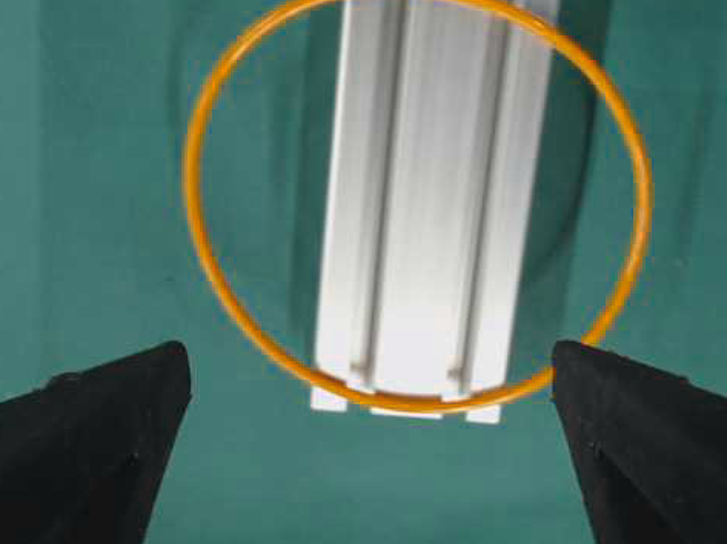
1. Could you estimate how far the spot at pixel (491, 25) is from the camera, in inches? Just the number.
11.0
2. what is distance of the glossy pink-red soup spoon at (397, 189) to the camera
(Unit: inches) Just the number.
Glossy pink-red soup spoon not found
3. At what distance from the camera does the spot at pixel (305, 305) appear, in inches? Just the number.
13.1
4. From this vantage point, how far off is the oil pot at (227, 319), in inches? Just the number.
Not found
5. Tell me the distance from the viewpoint to the long ridged aluminium rail at (429, 168). (Unit: inches) Just the number.
11.4
